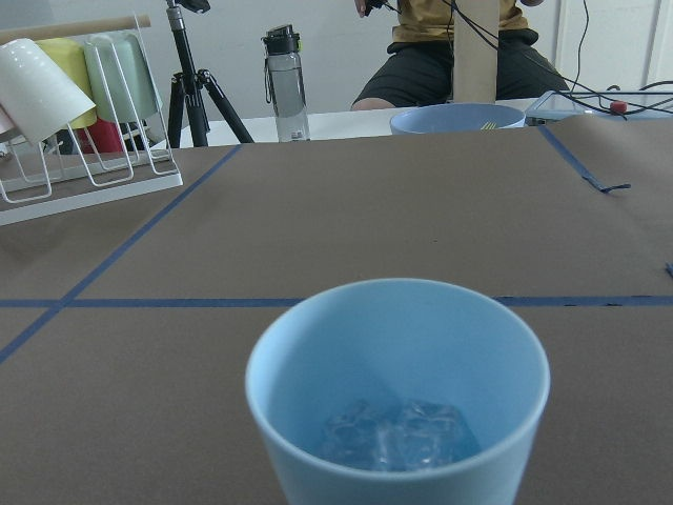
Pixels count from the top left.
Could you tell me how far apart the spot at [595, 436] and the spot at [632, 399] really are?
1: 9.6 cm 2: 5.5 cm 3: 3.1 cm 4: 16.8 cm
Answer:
3
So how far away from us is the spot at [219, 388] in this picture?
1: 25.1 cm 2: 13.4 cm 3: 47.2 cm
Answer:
1
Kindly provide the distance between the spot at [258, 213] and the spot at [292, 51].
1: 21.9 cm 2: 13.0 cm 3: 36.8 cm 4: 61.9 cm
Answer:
4
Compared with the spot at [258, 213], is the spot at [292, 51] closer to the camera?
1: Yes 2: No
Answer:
2
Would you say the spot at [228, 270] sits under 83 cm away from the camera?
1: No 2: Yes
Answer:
2
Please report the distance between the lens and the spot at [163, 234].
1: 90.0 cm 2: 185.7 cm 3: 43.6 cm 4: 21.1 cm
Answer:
3
